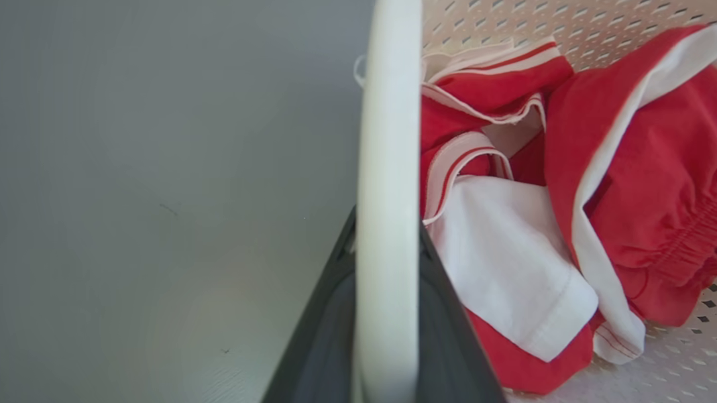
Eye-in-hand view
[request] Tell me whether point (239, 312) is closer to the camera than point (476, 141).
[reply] no
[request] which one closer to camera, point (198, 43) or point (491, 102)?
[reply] point (491, 102)
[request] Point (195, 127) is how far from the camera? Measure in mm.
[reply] about 232mm
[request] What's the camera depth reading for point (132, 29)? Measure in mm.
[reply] about 225mm
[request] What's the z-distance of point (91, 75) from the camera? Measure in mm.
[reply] about 223mm
